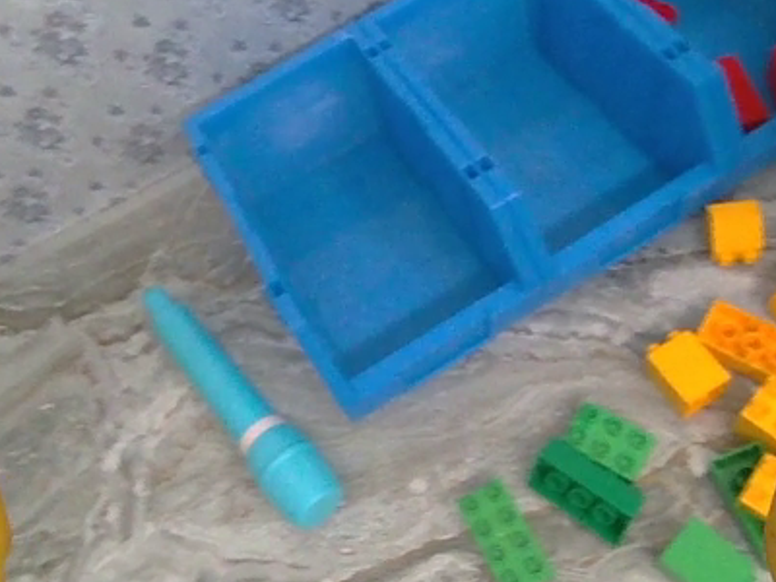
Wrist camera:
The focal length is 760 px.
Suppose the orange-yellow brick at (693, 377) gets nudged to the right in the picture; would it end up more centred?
no
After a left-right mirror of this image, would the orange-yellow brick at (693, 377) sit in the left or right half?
left
